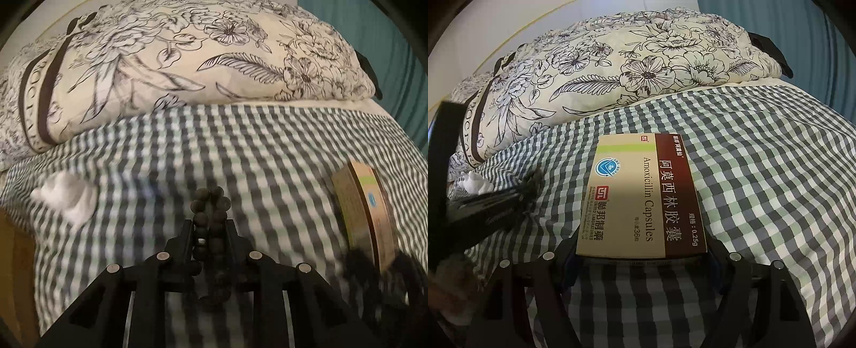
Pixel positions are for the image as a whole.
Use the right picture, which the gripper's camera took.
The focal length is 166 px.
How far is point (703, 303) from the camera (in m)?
0.068
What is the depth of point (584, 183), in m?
0.158
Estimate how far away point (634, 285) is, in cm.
8.4
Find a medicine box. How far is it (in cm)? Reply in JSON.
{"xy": [642, 195], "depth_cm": 9.9}
